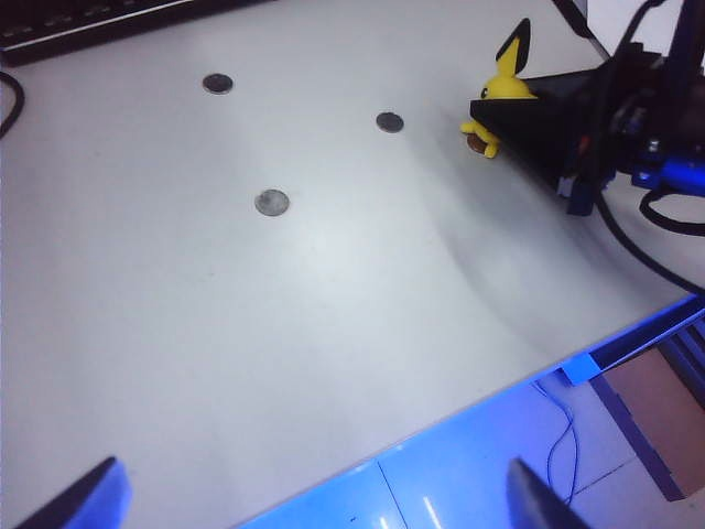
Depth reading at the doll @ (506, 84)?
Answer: 0.302 m
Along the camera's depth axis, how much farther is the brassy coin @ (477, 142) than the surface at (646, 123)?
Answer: 0.089 m
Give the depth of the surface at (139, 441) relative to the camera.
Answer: 0.212 m
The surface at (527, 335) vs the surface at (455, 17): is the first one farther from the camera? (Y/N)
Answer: N
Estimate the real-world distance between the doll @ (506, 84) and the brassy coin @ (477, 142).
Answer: 0.044 m
